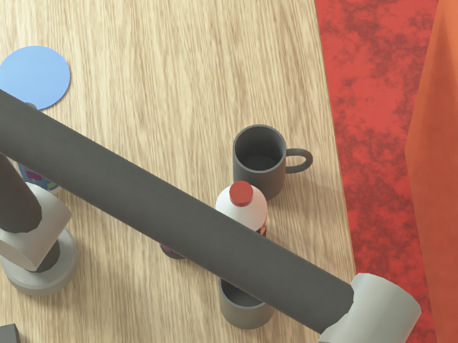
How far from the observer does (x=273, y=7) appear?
2.073 meters

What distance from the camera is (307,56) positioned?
2.040 metres

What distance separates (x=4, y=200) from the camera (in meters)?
1.704

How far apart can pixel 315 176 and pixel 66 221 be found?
362 millimetres

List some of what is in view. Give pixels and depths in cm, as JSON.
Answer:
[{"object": "coaster", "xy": [35, 76], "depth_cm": 202.8}]

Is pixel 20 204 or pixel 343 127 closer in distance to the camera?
pixel 20 204

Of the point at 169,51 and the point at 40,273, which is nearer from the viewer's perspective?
the point at 40,273

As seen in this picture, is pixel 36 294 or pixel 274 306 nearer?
pixel 274 306

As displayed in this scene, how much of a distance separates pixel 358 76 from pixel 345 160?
0.188 metres

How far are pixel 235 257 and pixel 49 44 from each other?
0.717 meters

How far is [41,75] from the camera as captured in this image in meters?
2.028

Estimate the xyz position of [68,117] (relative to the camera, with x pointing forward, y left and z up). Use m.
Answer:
(2.005, 0.223, 0.075)

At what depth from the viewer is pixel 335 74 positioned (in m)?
2.898

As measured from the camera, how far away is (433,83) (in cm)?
243.6

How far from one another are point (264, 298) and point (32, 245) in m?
0.423

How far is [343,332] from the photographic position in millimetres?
1412

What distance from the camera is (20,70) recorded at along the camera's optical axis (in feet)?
6.666

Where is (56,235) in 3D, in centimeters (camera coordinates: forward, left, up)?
(179.6, 21.5, -8.0)
